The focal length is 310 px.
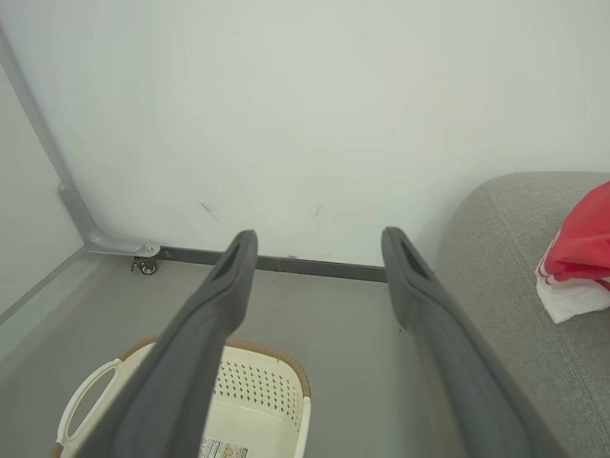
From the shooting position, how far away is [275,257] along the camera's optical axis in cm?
77.3

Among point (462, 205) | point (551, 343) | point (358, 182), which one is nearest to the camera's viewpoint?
point (551, 343)

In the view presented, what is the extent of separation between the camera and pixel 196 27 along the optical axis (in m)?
0.50

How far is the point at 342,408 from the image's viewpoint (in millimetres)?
535

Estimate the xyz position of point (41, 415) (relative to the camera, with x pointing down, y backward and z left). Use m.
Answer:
(0.334, -0.542, 0.471)

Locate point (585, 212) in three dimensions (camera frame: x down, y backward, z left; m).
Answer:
(-0.014, -0.253, -0.228)

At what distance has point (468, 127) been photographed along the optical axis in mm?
495

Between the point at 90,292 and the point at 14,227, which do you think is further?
the point at 90,292

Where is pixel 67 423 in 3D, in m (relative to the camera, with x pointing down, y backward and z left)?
(0.238, -0.372, 0.290)

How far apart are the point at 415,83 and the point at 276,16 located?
0.23m

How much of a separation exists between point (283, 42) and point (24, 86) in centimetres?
56.2

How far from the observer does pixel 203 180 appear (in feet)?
2.24

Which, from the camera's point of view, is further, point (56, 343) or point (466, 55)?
point (56, 343)

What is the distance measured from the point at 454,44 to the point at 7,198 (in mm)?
857

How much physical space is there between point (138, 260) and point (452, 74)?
0.80 meters

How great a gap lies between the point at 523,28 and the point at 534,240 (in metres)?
0.29

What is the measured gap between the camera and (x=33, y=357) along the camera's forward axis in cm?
64.3

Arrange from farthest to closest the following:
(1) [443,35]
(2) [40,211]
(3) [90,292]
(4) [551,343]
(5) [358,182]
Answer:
1. (3) [90,292]
2. (2) [40,211]
3. (5) [358,182]
4. (1) [443,35]
5. (4) [551,343]

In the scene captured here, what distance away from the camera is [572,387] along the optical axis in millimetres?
229

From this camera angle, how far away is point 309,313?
2.274 feet

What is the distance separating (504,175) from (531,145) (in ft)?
0.24

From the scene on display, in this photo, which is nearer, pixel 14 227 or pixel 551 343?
pixel 551 343

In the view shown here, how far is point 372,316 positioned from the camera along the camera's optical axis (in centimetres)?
67.9
